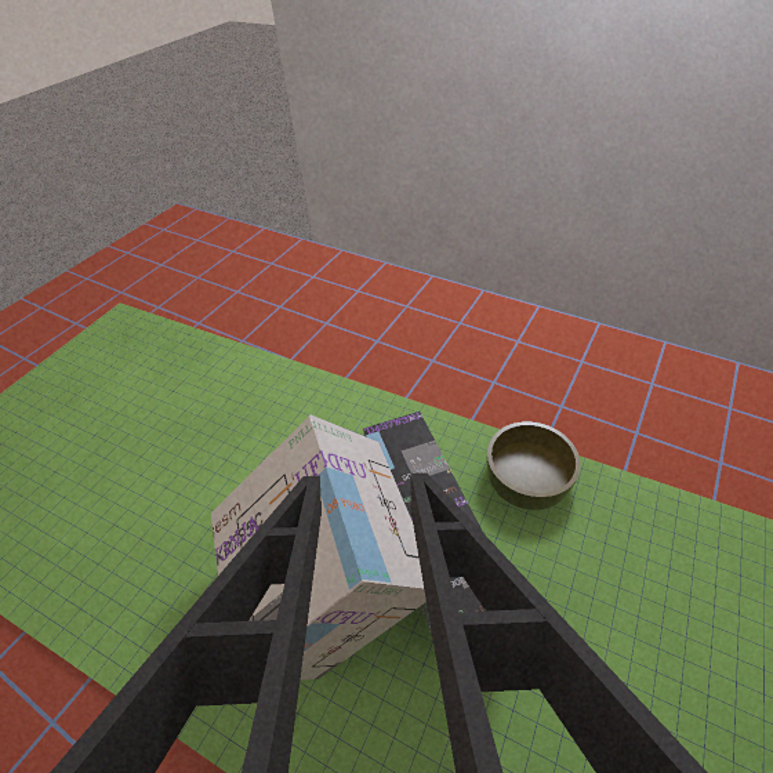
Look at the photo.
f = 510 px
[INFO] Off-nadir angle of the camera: 43 degrees
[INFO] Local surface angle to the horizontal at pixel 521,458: 0 degrees
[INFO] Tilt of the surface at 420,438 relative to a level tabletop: 0 degrees
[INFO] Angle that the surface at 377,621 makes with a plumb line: 0 degrees
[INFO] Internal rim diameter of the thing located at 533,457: 1.9 inches
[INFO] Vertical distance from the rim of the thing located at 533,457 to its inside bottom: 0.6 inches
